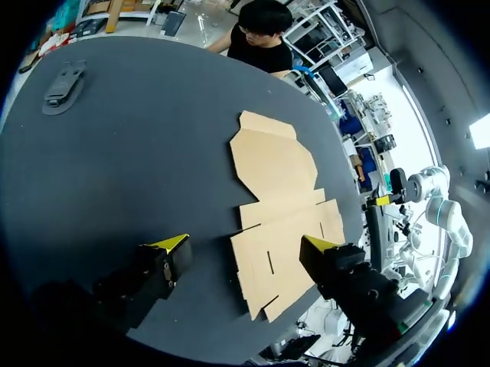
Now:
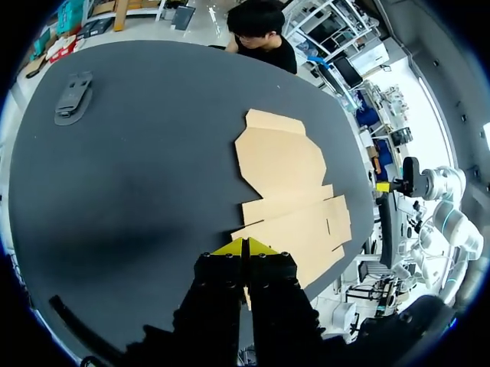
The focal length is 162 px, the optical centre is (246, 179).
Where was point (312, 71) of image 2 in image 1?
[297, 81]
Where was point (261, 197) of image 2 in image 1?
[257, 200]
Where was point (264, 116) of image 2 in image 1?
[257, 118]
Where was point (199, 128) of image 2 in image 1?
[193, 127]
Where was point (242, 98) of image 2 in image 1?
[235, 100]
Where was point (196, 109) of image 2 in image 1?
[190, 107]
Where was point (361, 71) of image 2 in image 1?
[346, 80]
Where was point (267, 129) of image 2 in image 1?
[260, 132]
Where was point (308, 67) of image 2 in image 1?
[293, 77]
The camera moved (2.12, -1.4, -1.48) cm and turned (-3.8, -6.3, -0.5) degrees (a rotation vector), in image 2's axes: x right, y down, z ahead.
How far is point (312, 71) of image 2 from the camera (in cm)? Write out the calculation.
In image 1: (297, 81)
Lens distortion: too large to triangulate
Depth ≈ 252.6 cm
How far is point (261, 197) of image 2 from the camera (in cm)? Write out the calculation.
In image 1: (257, 200)
Lens distortion: small
With the camera's turn undone = (257, 200) rotated by (3.8, 6.3, 0.5) degrees = (275, 190)
Disparity in x = 275 - 261 = 14 px
Pixels from centre = 275 - 246 = 29 px
Depth = (focal length · move right - pixels from centre · move ahead) / disparity = (162 · 2.12 - 29 · (-1.48)) / 14 = (343.44 - (-42.92)) / 14 = 386.36 / 14 = 27.6 cm
